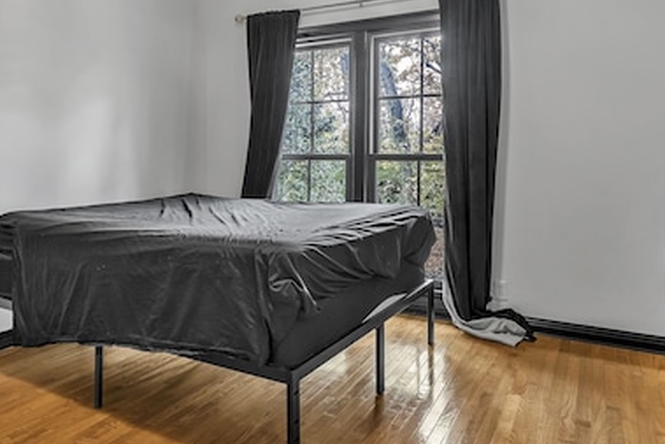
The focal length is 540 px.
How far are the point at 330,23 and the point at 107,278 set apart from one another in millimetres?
2539

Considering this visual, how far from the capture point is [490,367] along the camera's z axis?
9.46ft

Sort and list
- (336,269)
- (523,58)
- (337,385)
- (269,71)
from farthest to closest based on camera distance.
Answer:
(269,71) → (523,58) → (337,385) → (336,269)

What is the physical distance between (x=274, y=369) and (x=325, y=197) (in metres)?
2.34

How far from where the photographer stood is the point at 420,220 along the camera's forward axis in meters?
2.90

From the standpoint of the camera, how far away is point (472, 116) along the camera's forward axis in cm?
331

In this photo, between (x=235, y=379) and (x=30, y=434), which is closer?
(x=30, y=434)

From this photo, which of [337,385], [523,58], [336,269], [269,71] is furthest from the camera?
[269,71]

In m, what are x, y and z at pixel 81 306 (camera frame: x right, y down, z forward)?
(-1.04, 0.34, 2.27)

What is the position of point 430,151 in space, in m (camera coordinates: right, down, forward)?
(0.67, -0.49, 3.71)

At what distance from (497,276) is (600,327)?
2.04 ft

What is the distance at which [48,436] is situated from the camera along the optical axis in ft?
7.01

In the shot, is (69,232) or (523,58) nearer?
(69,232)

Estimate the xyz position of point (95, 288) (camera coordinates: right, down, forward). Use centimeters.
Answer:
(-96, 27, 221)

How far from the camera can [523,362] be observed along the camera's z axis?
2.97 meters

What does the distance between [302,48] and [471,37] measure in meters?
1.37

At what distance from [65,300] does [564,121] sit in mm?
2817

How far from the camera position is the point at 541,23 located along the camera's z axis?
10.5ft

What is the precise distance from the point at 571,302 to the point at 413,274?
1.08 metres

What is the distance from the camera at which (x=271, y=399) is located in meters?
2.49

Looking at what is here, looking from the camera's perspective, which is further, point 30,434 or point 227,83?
point 227,83

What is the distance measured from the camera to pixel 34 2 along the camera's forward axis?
3.07m

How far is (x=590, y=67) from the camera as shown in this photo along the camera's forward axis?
3.12 metres
